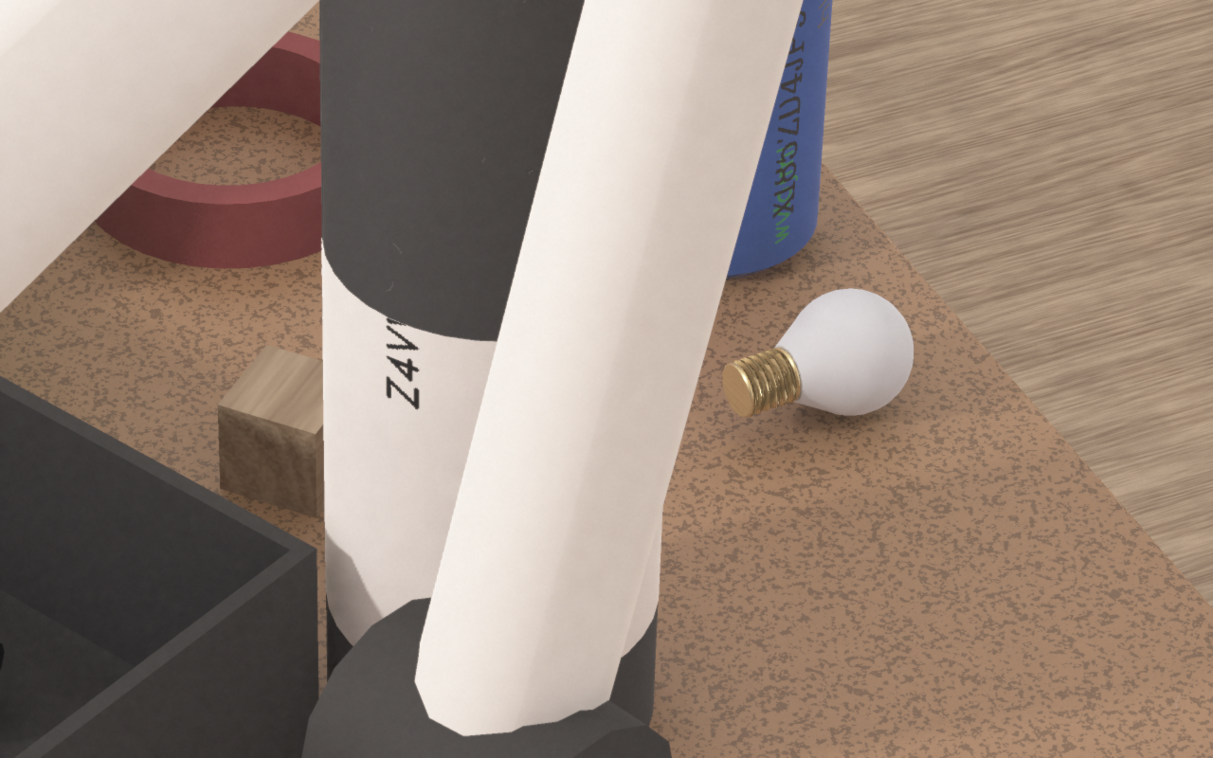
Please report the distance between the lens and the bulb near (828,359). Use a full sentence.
The estimated depth of the bulb near (828,359) from the camera is 1.35m.
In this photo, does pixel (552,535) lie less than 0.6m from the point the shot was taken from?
Nope
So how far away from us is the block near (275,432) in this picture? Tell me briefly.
From the lens, the block near (275,432) is about 1.32m away.
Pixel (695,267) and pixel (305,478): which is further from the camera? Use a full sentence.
Between pixel (695,267) and pixel (305,478), the greater distance from the camera belongs to pixel (305,478).
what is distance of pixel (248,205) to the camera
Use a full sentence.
From the look of it, pixel (248,205) is 1.41m from the camera.
